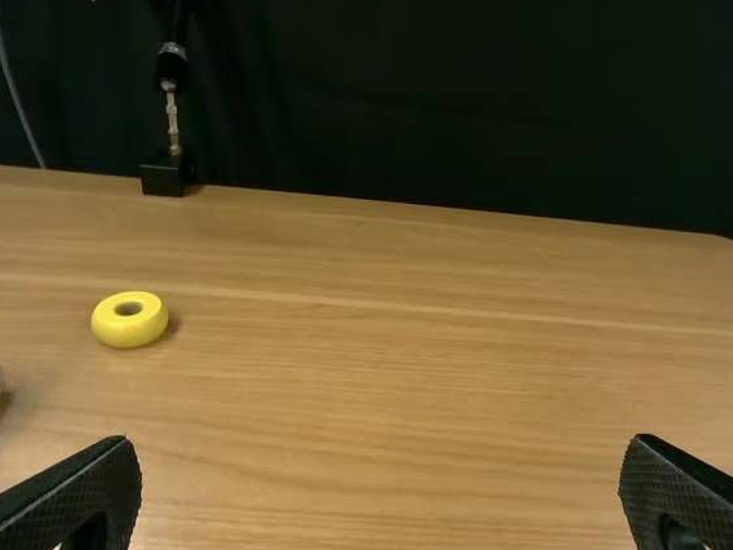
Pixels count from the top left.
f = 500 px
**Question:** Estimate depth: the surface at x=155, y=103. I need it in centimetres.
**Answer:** 67 centimetres

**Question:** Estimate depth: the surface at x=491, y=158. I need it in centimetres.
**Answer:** 70 centimetres

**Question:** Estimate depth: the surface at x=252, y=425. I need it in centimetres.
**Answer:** 30 centimetres

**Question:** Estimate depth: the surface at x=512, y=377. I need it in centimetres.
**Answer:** 36 centimetres

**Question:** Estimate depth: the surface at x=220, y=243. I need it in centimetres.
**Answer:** 49 centimetres

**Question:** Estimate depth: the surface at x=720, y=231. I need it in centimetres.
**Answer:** 73 centimetres

